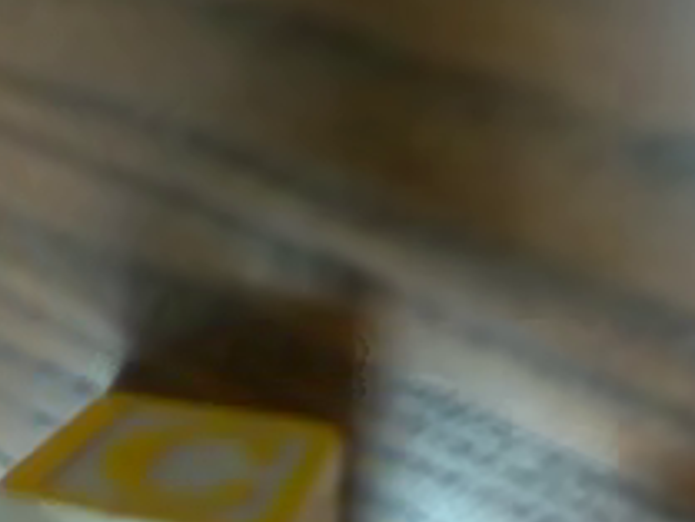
The z-distance from the camera to the spot at (131, 114) is 12.0 cm.
Looking through the camera, the spot at (500, 31) is about 11.1 cm away.
Along the camera's viewing axis, the spot at (241, 217) is 12.1 cm out.
